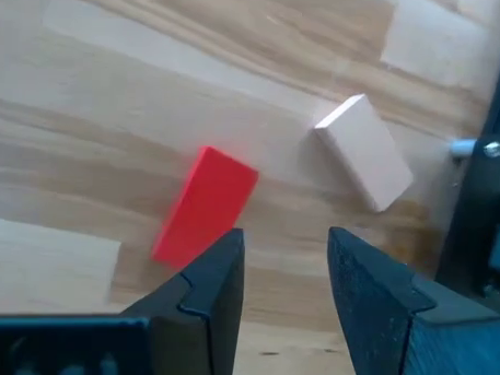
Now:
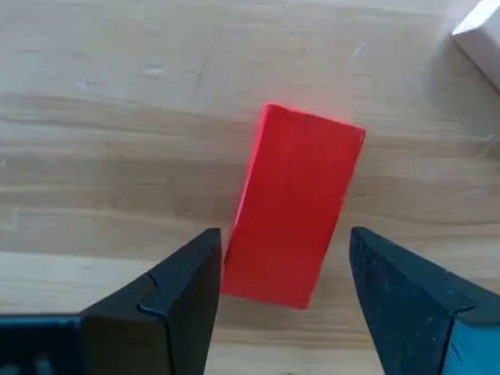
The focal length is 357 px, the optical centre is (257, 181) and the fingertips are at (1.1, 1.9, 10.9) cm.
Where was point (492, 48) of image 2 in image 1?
[331, 140]
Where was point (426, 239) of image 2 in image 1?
[287, 247]
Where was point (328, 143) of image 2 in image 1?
[238, 177]
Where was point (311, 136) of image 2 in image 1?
[229, 171]
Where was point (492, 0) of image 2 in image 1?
[334, 114]
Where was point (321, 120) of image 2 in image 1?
[236, 162]
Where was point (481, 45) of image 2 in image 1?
[327, 137]
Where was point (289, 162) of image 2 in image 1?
[214, 185]
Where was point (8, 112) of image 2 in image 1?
[24, 117]
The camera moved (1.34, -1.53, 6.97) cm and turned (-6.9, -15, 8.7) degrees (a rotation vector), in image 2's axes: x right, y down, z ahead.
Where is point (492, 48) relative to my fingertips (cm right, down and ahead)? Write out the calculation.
In image 1: (331, 140)
Lens distortion: small
Corrected for the turn = (331, 140) rotated by (6.9, 15, -8.7) degrees = (428, 70)
Shift in x = 428 - 492 = -64 px
Pixels from centre = 428 - 257 = 171 px
Depth = (focal length × move right - pixels from centre × move ahead) / shift = (357 × 1.34 - 171 × 6.97) / (-64) = (478.38 - 1191.87) / (-64) = -713.49 / (-64) = 11.1 cm
Right of the camera = (x - centre x) × depth / focal length = (492 - 257) × 11.1 / 357 = 7.3 cm
Down from the camera = (y - centre y) × depth / focal length = (48 - 181) × 11.1 / 357 = -4.1 cm
From the fingertips = (right, down, depth) - fingertips = (7.3, -4.1, 11.1) - (1.1, 1.9, 10.9) = (6.2, -6.0, 0.2) cm
Between the fingers? no
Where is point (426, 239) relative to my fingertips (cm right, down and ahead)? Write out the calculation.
In image 1: (287, 247)
Lens distortion: small
Corrected for the turn = (287, 247) rotated by (6.9, 15, -8.7) degrees = (391, 193)
Shift in y = 193 - 239 = -46 px
Pixels from centre = 193 - 181 = 12 px
Depth = (focal length × move down - pixels from centre × move ahead) / shift = (357 × (-1.53) - 12 × 6.97) / (-46) = (-546.21 - 83.64) / (-46) = -629.85 / (-46) = 13.7 cm
Right of the camera = (x - centre x) × depth / focal length = (426 - 257) × 13.7 / 357 = 6.5 cm
Down from the camera = (y - centre y) × depth / focal length = (239 - 181) × 13.7 / 357 = 2.2 cm
From the fingertips = (right, down, depth) - fingertips = (6.5, 2.2, 13.7) - (1.1, 1.9, 10.9) = (5.4, 0.3, 2.8) cm
Between the fingers? no
